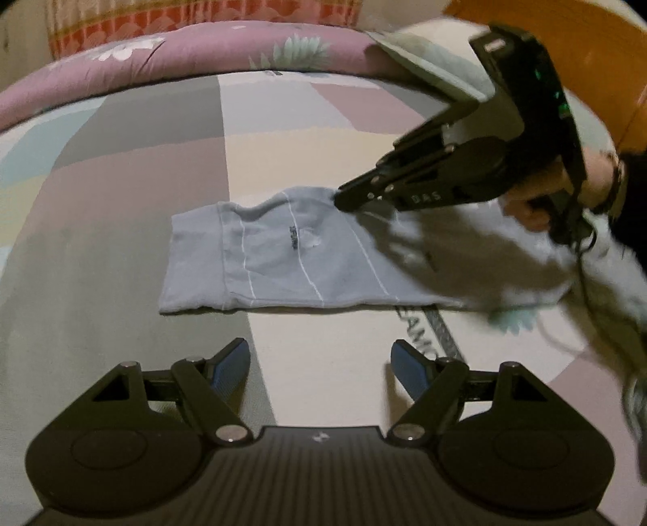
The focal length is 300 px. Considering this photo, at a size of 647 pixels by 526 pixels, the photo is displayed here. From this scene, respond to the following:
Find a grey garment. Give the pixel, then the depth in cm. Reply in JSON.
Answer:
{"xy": [283, 259], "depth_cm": 20.9}

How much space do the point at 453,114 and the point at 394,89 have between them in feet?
1.555

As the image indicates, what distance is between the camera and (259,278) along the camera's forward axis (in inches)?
7.69

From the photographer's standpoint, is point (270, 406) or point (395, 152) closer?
point (270, 406)

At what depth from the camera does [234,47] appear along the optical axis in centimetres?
46.8

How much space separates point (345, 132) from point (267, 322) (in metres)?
0.286

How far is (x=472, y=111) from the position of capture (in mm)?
179

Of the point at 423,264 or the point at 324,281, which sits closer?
the point at 324,281

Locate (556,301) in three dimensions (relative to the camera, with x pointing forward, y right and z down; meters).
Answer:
(0.228, 0.234, 0.030)

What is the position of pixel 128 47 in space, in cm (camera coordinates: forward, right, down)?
(40.4, -41.1, -48.0)

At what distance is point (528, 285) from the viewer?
23.4cm

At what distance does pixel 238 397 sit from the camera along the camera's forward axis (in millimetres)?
143

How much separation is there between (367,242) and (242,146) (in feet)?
0.595

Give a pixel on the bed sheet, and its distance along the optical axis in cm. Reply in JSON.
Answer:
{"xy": [142, 202], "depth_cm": 22.5}

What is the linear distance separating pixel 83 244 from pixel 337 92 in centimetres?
47.3

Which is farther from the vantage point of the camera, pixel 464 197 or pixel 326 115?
pixel 326 115

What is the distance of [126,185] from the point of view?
0.779 feet

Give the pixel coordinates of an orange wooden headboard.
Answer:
(586,49)

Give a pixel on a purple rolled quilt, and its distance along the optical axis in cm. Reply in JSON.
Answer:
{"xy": [182, 53], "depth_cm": 43.7}

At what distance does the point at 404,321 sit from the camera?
0.193 m

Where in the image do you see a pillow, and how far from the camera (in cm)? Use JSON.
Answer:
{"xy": [425, 61], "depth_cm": 52.3}

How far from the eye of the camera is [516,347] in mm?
192
